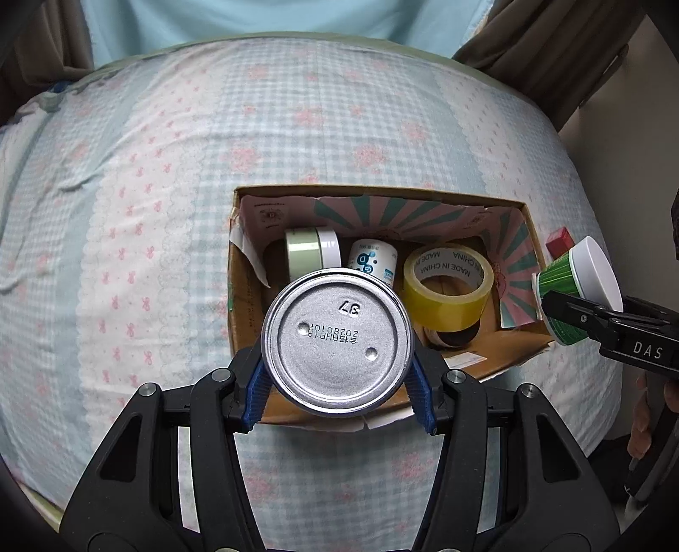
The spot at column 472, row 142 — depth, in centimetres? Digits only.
39.9
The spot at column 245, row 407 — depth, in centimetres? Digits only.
6.7
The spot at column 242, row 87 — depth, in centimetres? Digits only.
34.5
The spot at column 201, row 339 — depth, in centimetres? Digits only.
23.3
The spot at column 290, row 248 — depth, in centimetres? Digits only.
20.9
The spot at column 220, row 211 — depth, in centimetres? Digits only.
27.8
